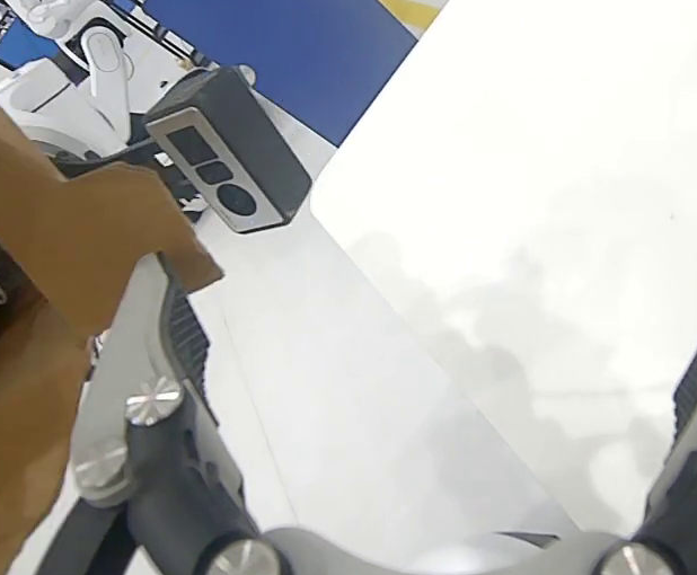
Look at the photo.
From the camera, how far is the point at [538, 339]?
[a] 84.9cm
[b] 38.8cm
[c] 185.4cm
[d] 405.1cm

[b]

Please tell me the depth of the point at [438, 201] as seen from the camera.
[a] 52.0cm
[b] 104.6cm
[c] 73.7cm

[a]

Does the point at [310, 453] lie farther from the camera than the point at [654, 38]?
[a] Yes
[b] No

[a]

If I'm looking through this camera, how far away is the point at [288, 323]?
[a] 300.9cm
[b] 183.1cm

[b]

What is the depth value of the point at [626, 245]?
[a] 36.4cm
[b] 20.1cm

[a]

